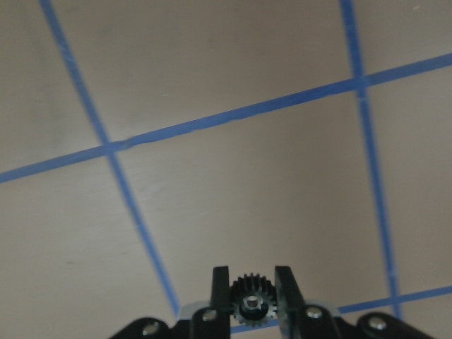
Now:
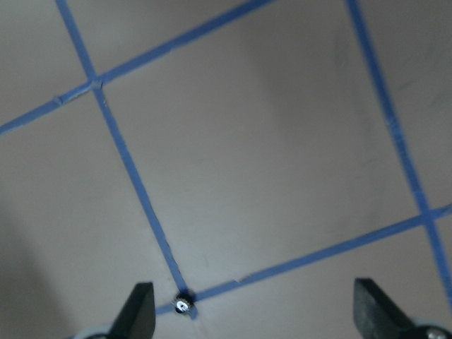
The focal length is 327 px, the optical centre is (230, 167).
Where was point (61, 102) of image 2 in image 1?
out of view
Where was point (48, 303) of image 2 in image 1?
out of view
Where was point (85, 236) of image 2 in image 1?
out of view
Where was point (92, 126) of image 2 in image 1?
out of view
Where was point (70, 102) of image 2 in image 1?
out of view
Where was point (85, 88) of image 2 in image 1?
out of view
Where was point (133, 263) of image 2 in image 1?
out of view
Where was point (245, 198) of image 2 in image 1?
out of view
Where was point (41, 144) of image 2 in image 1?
out of view
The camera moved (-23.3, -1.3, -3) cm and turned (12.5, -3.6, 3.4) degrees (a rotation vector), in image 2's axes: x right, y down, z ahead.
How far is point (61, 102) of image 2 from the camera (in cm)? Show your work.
In image 1: out of view, so can't triangulate
Estimated depth ~ 35.4 cm
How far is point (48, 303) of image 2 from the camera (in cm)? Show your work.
In image 1: out of view, so can't triangulate
Estimated depth ~ 38.7 cm
